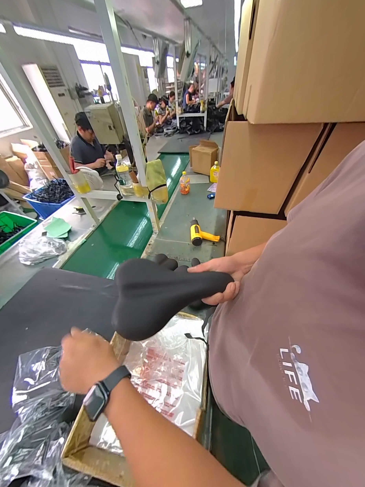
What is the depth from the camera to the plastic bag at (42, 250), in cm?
112.5
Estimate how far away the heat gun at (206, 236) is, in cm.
113.9
